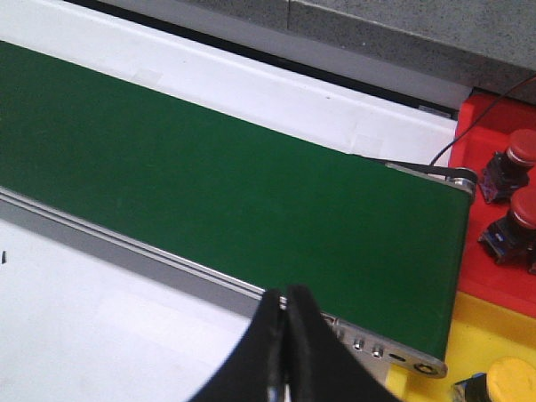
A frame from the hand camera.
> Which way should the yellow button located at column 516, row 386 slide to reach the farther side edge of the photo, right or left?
Left
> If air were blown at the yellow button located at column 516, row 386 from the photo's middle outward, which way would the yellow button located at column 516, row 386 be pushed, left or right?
Right
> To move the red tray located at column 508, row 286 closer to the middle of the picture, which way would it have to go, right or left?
Left
